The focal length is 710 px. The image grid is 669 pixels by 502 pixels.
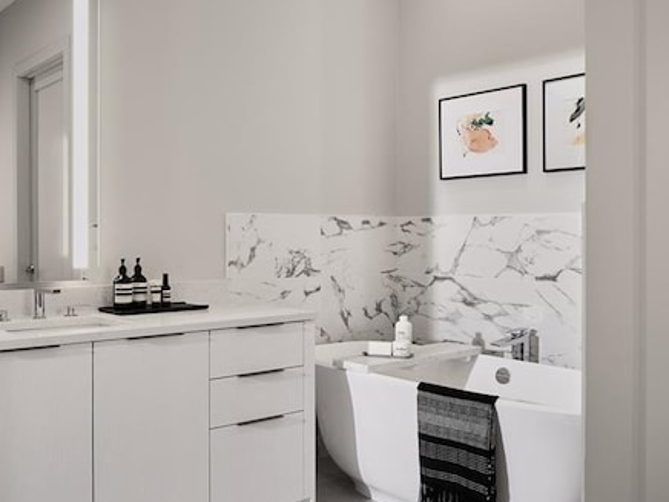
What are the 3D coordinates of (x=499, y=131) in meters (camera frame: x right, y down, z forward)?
(0.82, -0.60, 3.57)

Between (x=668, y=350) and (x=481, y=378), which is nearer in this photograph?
(x=668, y=350)

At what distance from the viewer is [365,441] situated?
296 centimetres

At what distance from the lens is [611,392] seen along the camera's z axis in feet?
2.21

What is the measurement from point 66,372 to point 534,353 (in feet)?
7.01

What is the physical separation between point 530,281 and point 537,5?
1.33m

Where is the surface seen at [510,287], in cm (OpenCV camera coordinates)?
(86, 18, 352)

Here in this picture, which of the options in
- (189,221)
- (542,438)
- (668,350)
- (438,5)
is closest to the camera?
(668,350)

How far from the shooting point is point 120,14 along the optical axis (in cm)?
296

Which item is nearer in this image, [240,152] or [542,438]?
[542,438]

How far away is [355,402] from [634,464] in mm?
2360

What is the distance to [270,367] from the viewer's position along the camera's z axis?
9.00 feet

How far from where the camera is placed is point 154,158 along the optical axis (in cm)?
307

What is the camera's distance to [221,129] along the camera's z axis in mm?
3304

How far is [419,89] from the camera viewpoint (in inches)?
157

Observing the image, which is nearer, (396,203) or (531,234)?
(531,234)

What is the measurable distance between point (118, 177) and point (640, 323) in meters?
2.62

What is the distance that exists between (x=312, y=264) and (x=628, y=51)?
3.03 meters

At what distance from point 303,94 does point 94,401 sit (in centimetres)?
199

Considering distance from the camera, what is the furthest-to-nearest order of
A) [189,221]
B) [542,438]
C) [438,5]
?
[438,5] > [189,221] > [542,438]

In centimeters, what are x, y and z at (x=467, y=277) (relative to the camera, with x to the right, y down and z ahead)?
(69, 14, 372)

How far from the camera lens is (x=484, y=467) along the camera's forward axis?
99.1 inches

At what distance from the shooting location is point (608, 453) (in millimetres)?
678
